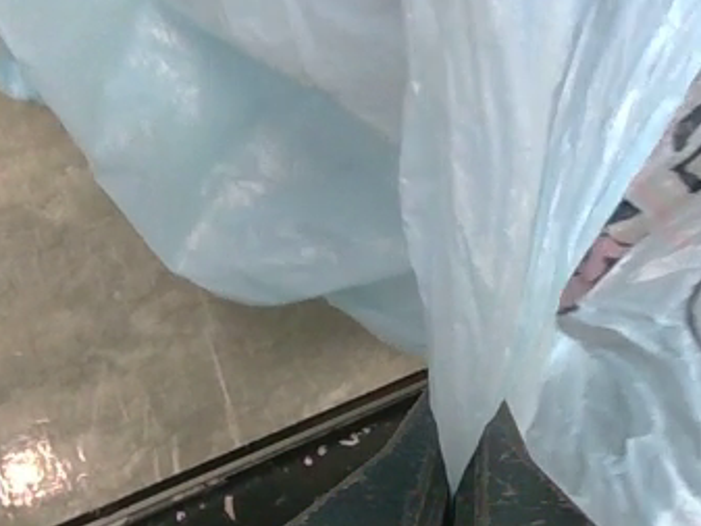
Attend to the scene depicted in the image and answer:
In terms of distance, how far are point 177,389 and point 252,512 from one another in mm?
42

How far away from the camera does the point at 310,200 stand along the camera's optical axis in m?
0.228

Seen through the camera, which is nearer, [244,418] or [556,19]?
[556,19]

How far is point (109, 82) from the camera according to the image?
0.744 feet

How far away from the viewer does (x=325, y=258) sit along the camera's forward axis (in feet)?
0.766

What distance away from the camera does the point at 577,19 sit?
0.097 metres

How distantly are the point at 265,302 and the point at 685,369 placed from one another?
0.364 ft

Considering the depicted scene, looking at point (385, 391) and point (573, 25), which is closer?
point (573, 25)

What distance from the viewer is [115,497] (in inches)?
9.81

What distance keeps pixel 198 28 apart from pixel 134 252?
6.4 centimetres

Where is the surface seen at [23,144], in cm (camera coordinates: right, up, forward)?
(-7.8, 2.9, 23.6)

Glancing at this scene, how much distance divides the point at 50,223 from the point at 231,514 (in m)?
0.092

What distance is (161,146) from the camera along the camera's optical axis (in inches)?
9.09

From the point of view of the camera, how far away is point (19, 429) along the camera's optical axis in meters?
0.239

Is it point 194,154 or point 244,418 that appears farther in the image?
point 244,418

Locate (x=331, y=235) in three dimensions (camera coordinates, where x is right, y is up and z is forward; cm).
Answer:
(-0.4, 0.7, 22.9)

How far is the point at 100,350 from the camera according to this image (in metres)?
0.246

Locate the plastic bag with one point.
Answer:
(317, 59)
